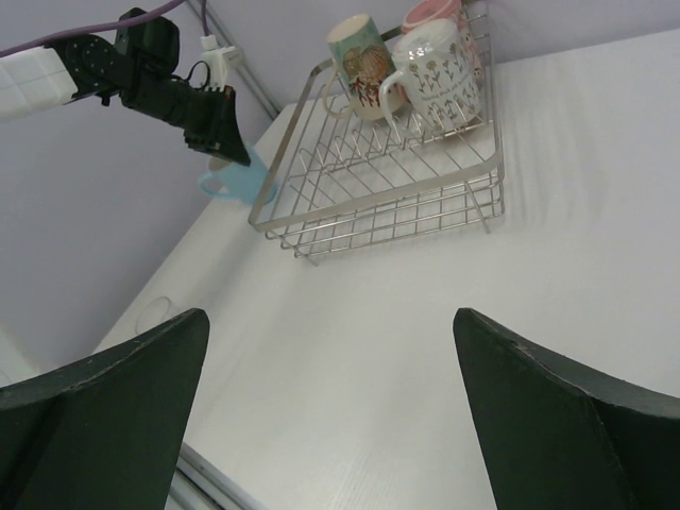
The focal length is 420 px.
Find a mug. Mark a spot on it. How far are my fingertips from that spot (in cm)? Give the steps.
Where the fingertips would meet: pixel (329, 315), depth ~ 14.9 cm
Mug: pixel (362, 63), depth ~ 63.2 cm
Forward = object depth - fingertip depth = 63.2 - 14.9 = 48.3 cm
Right of the fingertips ~ 3.9 cm
Down from the fingertips ~ -31.8 cm
Straight-line distance = sqrt(forward**2 + right**2 + down**2) = sqrt(48.3**2 + 3.9**2 + (-31.8)**2) = 58.0 cm
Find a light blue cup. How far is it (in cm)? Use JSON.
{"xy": [241, 181], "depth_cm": 71.9}
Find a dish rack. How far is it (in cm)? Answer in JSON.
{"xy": [359, 183], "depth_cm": 64.6}
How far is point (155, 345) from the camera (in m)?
0.11
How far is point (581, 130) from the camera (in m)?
0.49
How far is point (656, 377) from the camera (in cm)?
30.7
